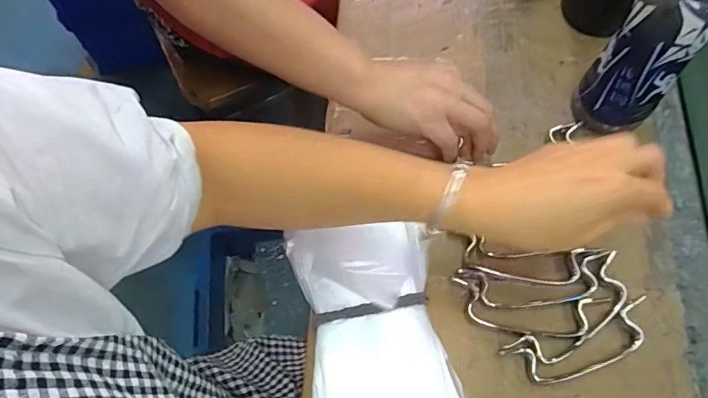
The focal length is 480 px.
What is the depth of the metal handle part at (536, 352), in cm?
40.0
